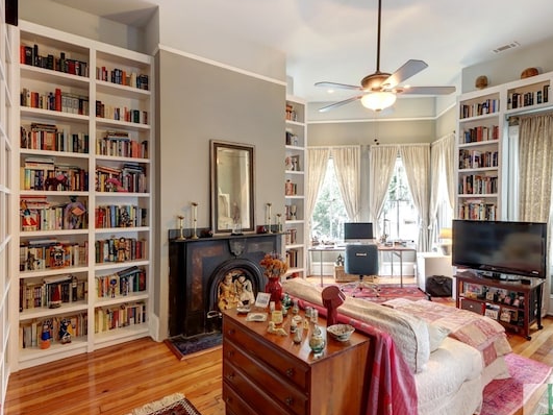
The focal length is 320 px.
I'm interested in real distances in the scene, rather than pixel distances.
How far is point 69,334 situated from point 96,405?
42.6 inches

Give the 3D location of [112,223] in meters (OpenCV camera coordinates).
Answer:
(-1.71, 0.17, 3.45)

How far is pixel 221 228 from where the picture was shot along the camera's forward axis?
3.79 m

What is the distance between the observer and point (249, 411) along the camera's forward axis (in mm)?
1851

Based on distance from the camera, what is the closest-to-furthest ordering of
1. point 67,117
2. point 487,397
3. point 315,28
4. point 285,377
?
1. point 285,377
2. point 487,397
3. point 67,117
4. point 315,28

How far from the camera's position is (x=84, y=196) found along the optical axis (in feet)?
11.1

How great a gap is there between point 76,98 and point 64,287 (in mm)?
1873

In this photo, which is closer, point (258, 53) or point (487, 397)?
point (487, 397)

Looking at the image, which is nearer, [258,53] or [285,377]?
[285,377]

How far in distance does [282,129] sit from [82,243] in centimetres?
271

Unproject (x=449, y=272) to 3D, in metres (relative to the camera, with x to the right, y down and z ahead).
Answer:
(2.79, 1.05, 4.92)

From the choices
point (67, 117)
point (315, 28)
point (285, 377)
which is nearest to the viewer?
point (285, 377)

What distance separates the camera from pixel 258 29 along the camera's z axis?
3.82 metres

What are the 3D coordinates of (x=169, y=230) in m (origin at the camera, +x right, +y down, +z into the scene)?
(-1.15, 0.25, 3.50)

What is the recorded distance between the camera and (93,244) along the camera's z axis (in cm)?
327

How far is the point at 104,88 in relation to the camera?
3411mm

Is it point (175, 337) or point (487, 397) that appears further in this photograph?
point (175, 337)

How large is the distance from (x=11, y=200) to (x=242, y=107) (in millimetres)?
2465

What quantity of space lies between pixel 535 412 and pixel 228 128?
3.84 metres

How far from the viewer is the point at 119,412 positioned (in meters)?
2.32

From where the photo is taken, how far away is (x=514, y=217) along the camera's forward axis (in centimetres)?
411

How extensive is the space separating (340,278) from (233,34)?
438 centimetres

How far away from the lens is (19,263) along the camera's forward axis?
2.96m
